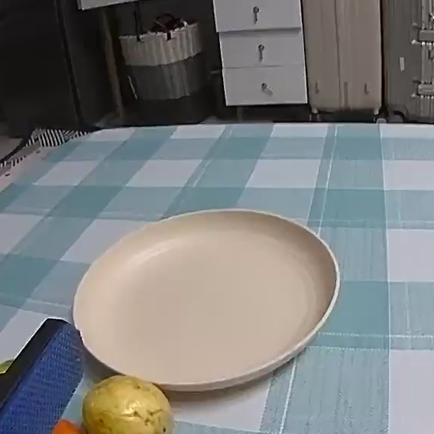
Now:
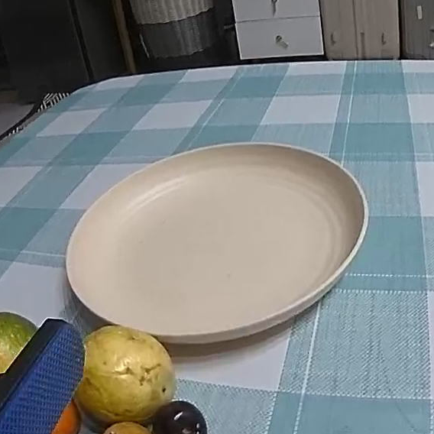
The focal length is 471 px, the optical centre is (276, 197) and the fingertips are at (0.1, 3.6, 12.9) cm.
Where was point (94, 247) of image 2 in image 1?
[97, 302]
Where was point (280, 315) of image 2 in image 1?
[262, 369]
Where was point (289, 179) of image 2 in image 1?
[271, 246]
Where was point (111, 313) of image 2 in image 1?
[116, 362]
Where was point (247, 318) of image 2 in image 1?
[233, 370]
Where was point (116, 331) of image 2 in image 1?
[124, 380]
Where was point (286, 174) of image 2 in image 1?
[269, 241]
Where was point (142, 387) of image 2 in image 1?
[147, 427]
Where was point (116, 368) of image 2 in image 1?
[125, 411]
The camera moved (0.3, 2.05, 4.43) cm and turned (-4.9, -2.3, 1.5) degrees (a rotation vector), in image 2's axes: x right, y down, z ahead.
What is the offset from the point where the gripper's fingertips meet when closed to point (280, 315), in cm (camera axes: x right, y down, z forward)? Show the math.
Match in image 1: (262, 369)
Lens distortion: too large to triangulate
Estimated depth ~ 23.5 cm
Right of the camera = (x - centre x) * depth / focal length = (280 - 276) * 23.5 / 471 = 0.2 cm
Down from the camera = (y - centre y) * depth / focal length = (315 - 197) * 23.5 / 471 = 5.9 cm
From the fingertips = (right, down, depth) - fingertips = (0.2, 5.9, 23.5) - (0.1, 3.6, 12.9) = (0.1, 2.3, 10.6) cm
Between the fingers? no
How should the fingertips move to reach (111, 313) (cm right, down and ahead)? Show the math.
Match in image 1: (116, 362)
Lens distortion: too large to triangulate
Estimated depth ~ 27.1 cm
Right of the camera ~ -10.1 cm
Down from the camera ~ 7.1 cm
From the fingertips = (right, down, depth) - fingertips = (-10.1, 7.1, 27.1) - (0.1, 3.6, 12.9) = (-10.2, 3.5, 14.2) cm
Between the fingers? no
